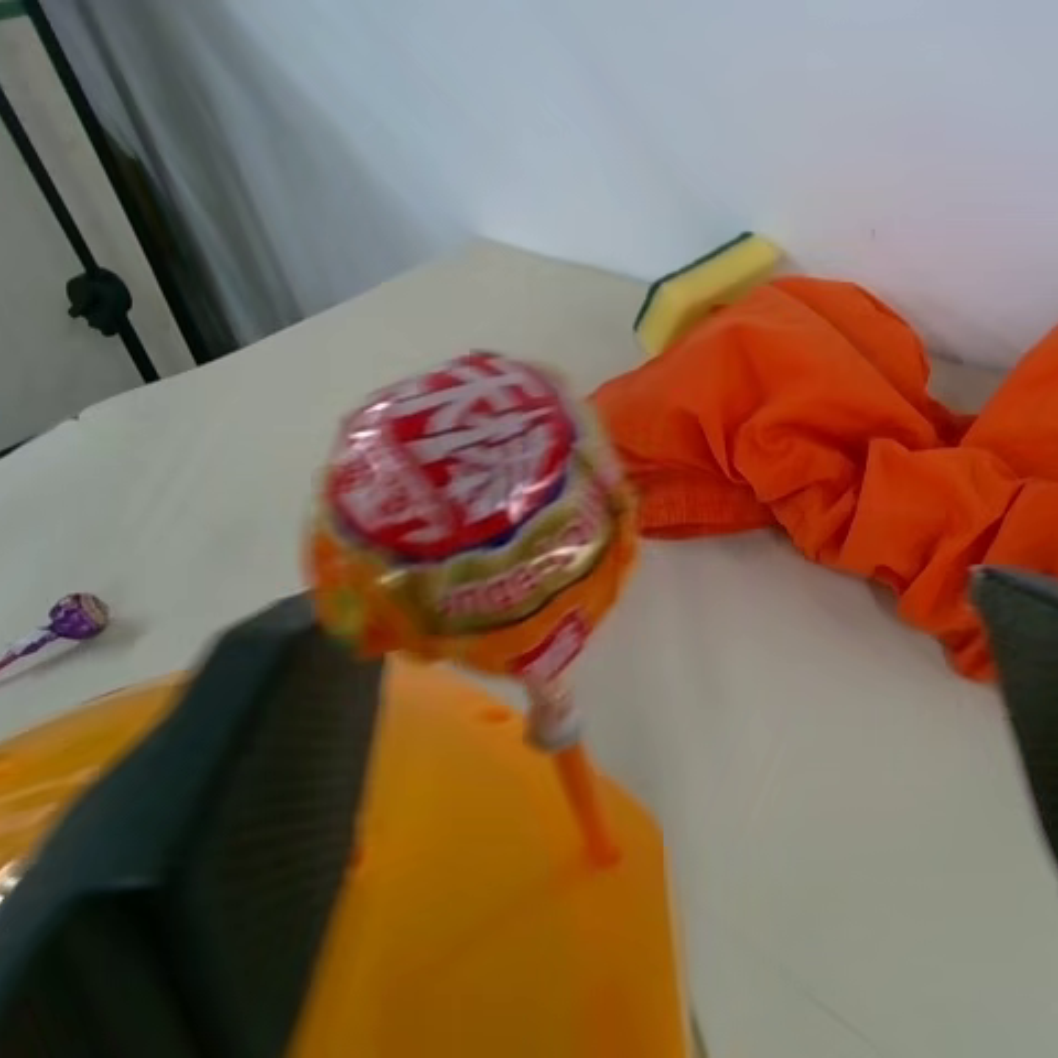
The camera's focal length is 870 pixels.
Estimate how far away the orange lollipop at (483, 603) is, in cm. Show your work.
Actual size ≈ 2.5 cm
Opposite edges: (313, 592), (608, 612)
Apparent size = √((608 - 313)² + (612 - 592)²) = 296 px
Depth = focal length × actual size / apparent size = 870 × 2.5 / 296 = 7.3 cm
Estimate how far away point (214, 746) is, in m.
0.06
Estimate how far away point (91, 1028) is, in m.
0.05
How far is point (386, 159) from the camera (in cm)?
88.4
